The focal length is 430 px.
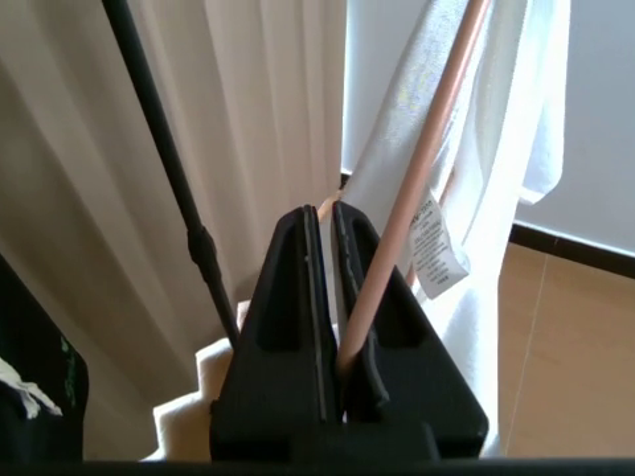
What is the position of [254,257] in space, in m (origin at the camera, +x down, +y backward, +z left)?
(0.052, -1.175, 0.175)

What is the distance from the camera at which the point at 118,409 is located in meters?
0.978

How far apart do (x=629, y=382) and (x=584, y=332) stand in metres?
0.171

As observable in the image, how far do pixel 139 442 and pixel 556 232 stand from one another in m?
1.414

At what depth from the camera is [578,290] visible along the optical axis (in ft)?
4.732

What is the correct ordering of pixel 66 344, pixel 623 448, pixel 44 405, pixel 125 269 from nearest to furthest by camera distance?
pixel 44 405 → pixel 66 344 → pixel 125 269 → pixel 623 448

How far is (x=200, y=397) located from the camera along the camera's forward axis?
1.234 m

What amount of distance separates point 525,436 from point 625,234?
68.1cm

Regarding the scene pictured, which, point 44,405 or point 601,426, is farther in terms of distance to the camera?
point 601,426

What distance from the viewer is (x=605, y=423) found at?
3.789 ft

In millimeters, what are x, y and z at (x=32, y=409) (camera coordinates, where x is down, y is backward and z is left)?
(168, -394, 278)

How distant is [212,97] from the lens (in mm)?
801

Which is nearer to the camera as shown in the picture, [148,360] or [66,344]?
[66,344]

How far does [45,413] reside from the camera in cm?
42.3

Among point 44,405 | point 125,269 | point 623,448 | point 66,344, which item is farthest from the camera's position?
point 623,448

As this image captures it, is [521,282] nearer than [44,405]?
No

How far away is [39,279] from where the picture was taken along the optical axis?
2.181ft

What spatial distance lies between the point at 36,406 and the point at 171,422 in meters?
0.880

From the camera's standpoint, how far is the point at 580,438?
3.718ft

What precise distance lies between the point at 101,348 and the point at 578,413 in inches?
48.09

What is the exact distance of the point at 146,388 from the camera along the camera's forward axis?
103.3 centimetres

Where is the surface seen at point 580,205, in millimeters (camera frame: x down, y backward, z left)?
(-99, -1330, -795)

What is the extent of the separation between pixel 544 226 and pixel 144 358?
1284mm
